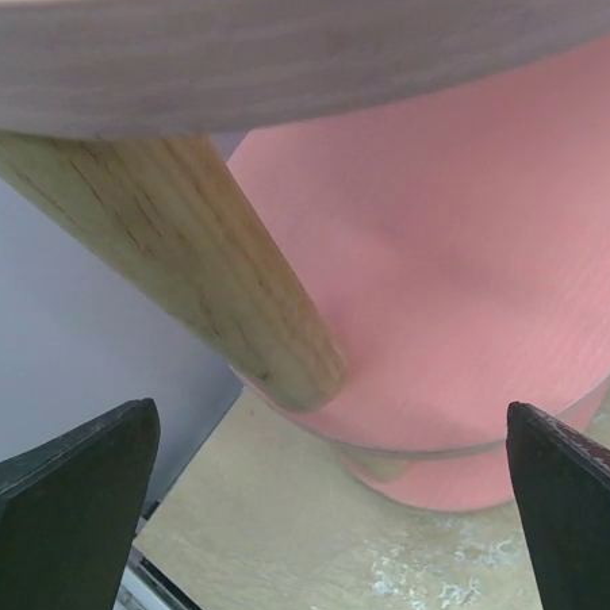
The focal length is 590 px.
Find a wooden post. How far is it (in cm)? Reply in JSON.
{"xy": [146, 200], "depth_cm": 9.4}
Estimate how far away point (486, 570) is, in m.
0.346
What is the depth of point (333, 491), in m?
0.383
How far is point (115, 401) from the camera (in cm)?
36.9
